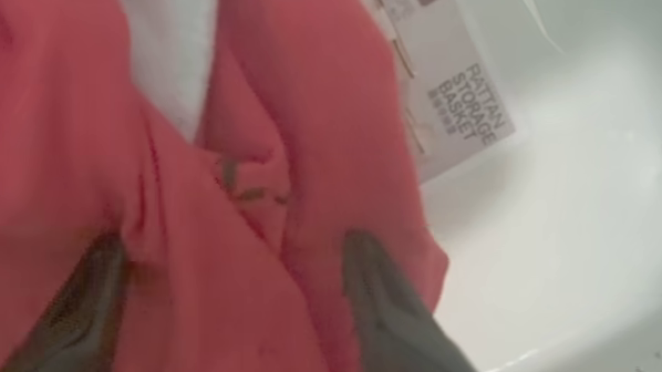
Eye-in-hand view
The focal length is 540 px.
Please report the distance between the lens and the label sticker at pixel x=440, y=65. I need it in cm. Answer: It's 14.6 cm away.
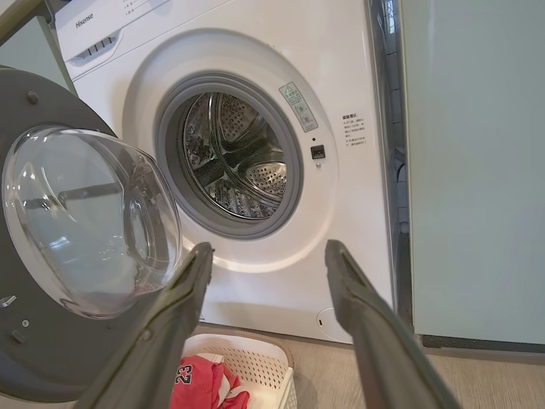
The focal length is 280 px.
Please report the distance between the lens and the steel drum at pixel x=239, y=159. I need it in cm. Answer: It's 73.7 cm away.
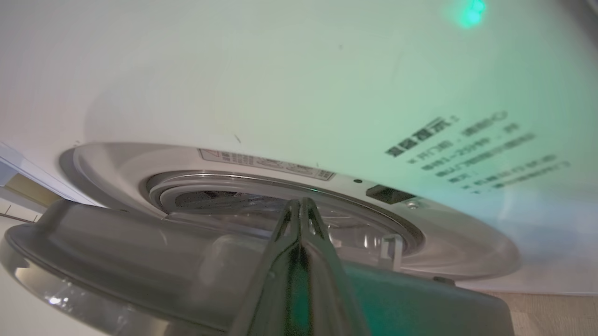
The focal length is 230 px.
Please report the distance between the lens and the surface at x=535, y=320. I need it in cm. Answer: It's 39.2 cm away.
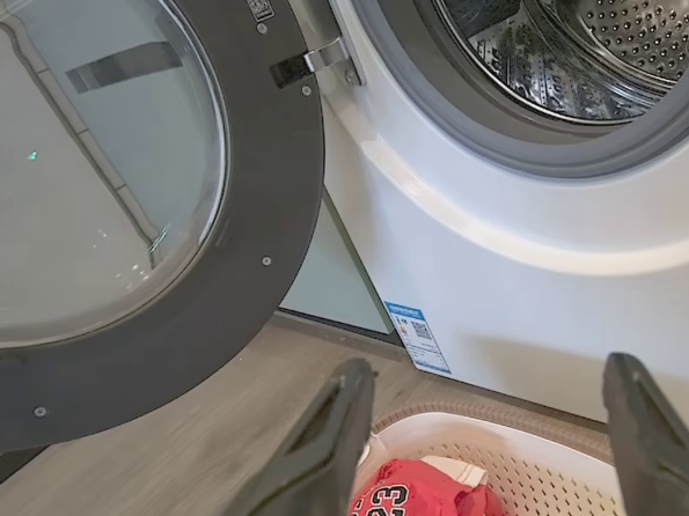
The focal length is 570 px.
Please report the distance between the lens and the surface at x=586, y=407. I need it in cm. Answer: It's 56.3 cm away.
